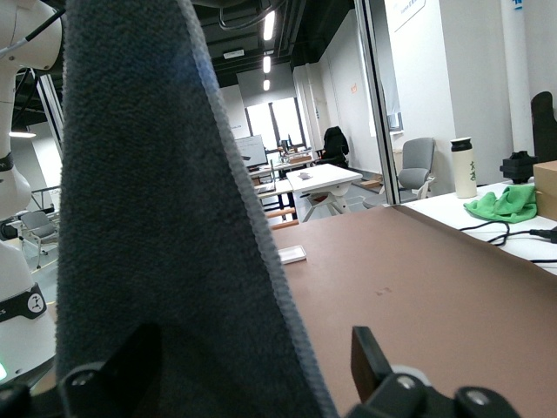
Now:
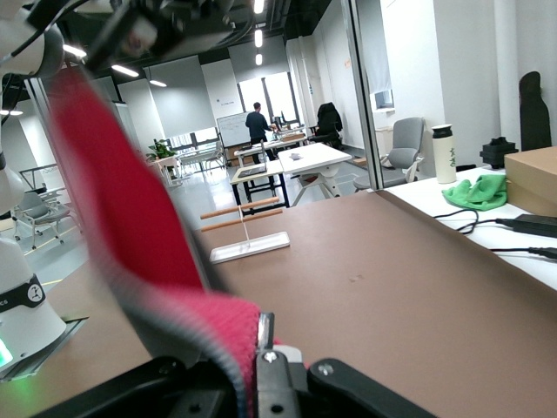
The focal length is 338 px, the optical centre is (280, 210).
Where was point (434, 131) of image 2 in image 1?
[452, 144]
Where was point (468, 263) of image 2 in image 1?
[507, 274]
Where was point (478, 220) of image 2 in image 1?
[509, 232]
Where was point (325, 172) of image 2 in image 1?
[335, 191]
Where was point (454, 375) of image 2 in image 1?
[518, 398]
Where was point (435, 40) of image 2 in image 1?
[444, 62]
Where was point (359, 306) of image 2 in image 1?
[391, 319]
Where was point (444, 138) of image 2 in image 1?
[463, 150]
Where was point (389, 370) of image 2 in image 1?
hidden
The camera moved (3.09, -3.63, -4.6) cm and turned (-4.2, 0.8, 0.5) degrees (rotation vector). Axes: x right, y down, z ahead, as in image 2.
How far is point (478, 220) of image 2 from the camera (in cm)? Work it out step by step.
Same point in image 1: (509, 232)
Lens distortion: small
With the camera's turn undone = (509, 232) rotated by (4.2, -0.8, -0.5) degrees = (502, 205)
Parallax in x = 502 - 478 = 24 px
Pixels from centre = 502 - 280 = 222 px
Depth = (focal length * move right - pixels from centre * move ahead) / parallax = (338 * 3.09 - 222 * (-4.6)) / 24 = (1044.42 - (-1021.2)) / 24 = 2065.62 / 24 = 86.1 cm
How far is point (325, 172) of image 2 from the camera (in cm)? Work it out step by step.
Same point in image 1: (335, 191)
Lens distortion: small
With the camera's turn undone = (335, 191) rotated by (4.2, -0.8, -0.5) degrees = (330, 166)
Parallax in y = 166 - 172 = -6 px, too small to triangulate
Estimated depth ≈ 251.2 cm
